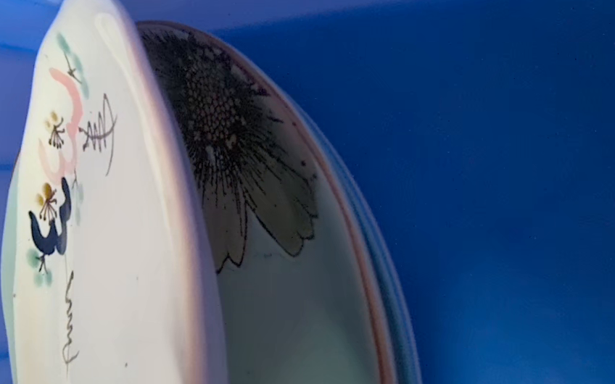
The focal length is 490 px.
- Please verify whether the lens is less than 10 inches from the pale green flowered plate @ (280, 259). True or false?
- True
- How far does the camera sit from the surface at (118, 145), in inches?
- I'd estimate 4.7 inches.
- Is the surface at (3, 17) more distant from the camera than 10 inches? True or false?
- False
